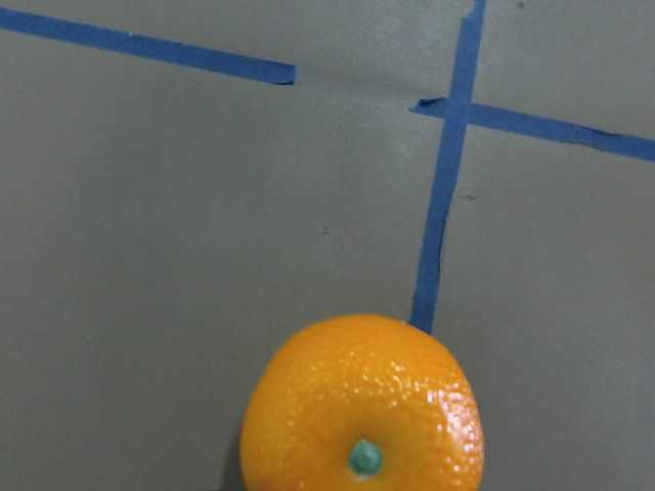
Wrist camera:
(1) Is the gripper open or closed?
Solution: Can't tell; no gripper is visible.
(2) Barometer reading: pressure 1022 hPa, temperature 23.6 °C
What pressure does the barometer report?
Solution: 1022 hPa
(3) I want to know how far the orange at column 363, row 404 is from the camera.
Solution: 14.7 cm
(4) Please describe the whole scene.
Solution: A shiny orange fruit, or a model of one, sits at the bottom of the view and is partly cut off by the edge. Behind it is a plain grey surface with a few small dark marks. Strips of blue tape run across the surface, and two of them cross at the upper right.
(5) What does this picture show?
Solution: It shows a round orange fruit, real or artificial, with a green stem spot, on a grey surface marked with strips of blue tape.
